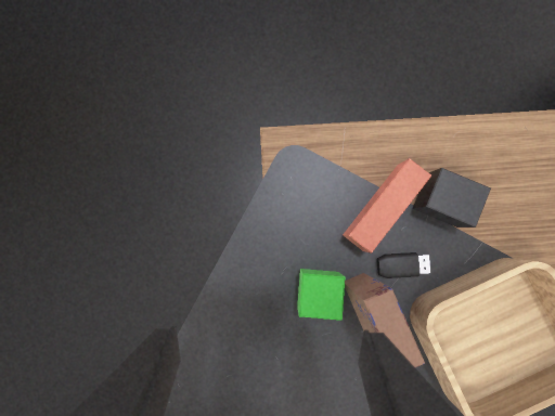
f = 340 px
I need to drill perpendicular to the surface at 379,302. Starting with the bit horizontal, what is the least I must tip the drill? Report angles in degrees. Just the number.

89

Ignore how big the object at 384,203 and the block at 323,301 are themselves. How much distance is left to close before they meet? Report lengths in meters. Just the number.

0.025

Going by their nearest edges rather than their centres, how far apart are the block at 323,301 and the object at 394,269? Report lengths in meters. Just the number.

0.031

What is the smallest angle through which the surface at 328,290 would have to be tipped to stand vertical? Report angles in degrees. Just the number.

90

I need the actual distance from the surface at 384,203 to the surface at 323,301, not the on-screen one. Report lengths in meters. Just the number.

0.083

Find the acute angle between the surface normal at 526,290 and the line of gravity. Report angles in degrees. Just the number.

1

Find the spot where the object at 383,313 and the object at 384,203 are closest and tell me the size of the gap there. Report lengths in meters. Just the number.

0.017

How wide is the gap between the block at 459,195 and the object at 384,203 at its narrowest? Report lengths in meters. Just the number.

0.004

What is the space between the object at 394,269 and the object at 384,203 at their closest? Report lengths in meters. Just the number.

0.012

